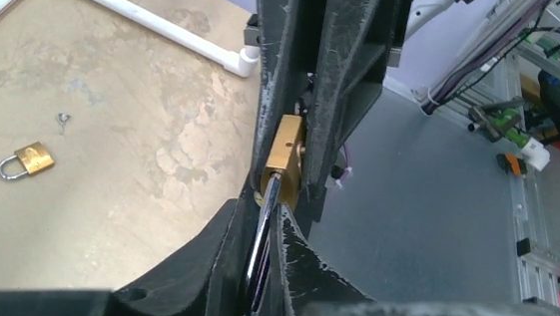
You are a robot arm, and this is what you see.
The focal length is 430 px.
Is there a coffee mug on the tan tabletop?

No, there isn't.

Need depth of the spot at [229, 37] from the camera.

788mm.

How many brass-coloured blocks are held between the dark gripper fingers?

One

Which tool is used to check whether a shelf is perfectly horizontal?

A spirit level

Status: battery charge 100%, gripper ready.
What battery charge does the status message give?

The battery charge is 100%.

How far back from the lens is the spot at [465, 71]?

797mm.

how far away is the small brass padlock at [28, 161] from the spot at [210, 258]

519mm.

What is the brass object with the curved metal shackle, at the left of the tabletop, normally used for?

Locking things shut

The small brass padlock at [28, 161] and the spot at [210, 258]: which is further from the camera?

The small brass padlock at [28, 161].

